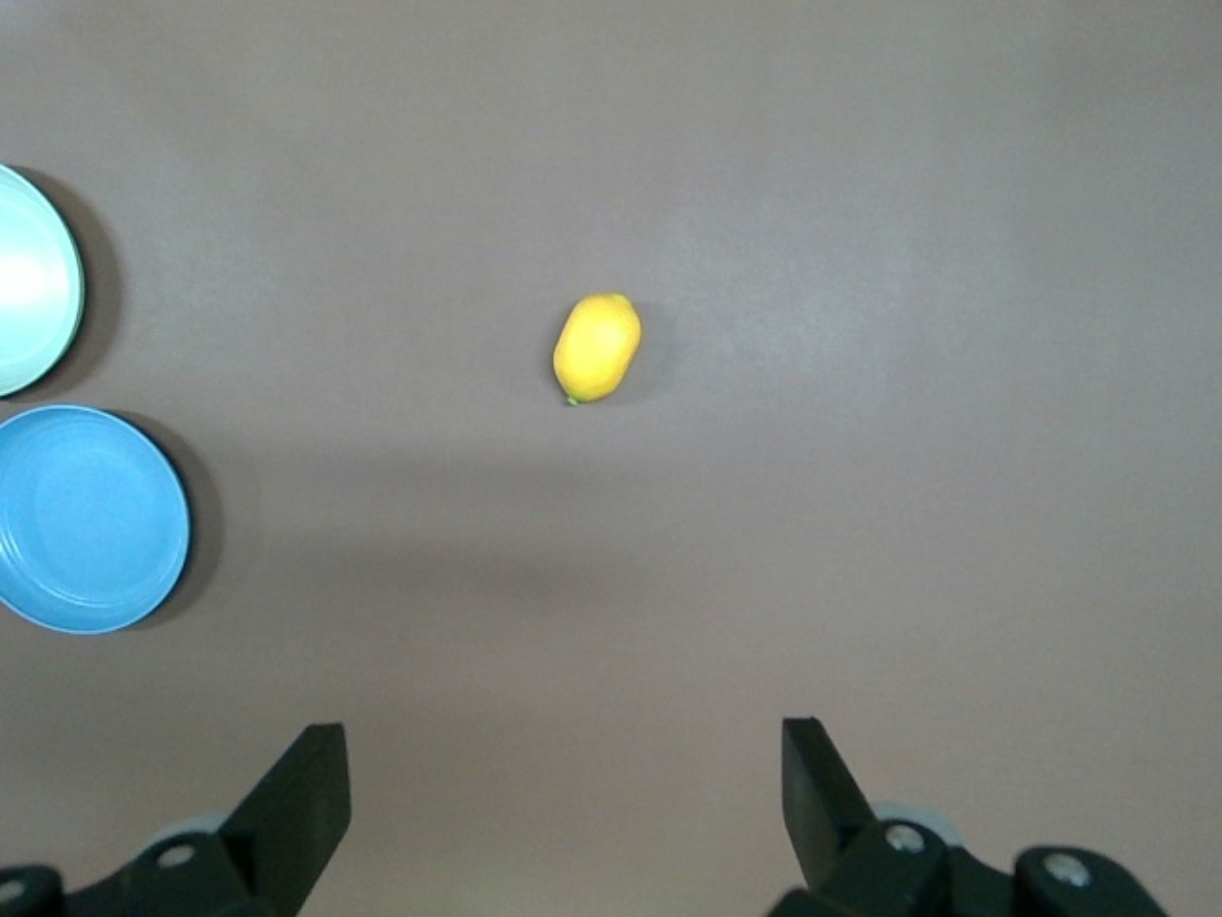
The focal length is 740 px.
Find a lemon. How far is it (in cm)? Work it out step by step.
Pixel: (600, 339)
Opposite edges: (570, 403), (619, 295)
Apparent span = √((619 − 570)² + (403 − 295)²) = 119 px
True span ≈ 9.0 cm
Depth = focal length × true span / apparent span = 740 × 9.0 / 119 = 56.0 cm
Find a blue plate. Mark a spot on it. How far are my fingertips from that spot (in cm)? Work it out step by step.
Where the fingertips would meet: pixel (567, 730), depth ≈ 16.4 cm
Blue plate: pixel (96, 520), depth ≈ 63.2 cm
Ahead = object depth − fingertip depth = 63.2 − 16.4 = 46.8 cm
Right of the fingertips ≈ -43.8 cm
Down from the fingertips ≈ -0.9 cm
Straight-line distance = √(ahead² + right² + down²) = √(46.8² + (-43.8)² + (-0.9)²) = 64.1 cm
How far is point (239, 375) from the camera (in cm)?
62.4
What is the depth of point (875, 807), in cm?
64.4
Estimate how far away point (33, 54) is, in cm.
59.9
